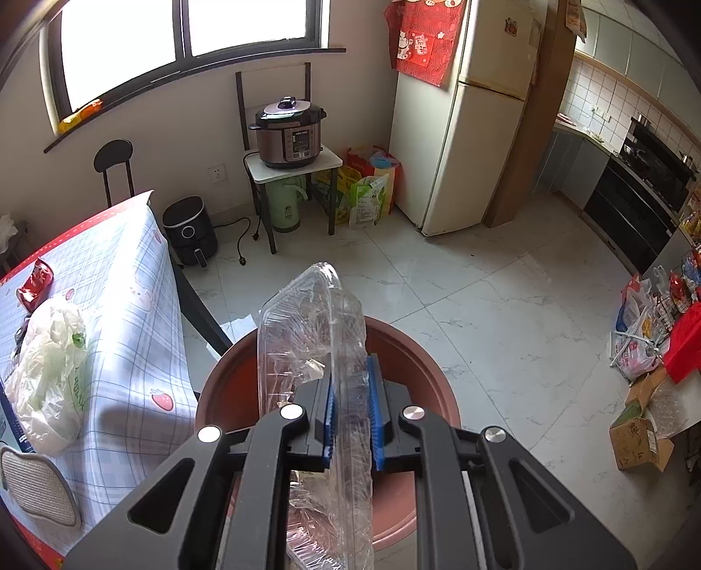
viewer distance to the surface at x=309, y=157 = 0.999 meters
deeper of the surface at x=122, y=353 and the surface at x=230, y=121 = The surface at x=230, y=121
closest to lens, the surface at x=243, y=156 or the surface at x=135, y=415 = The surface at x=135, y=415
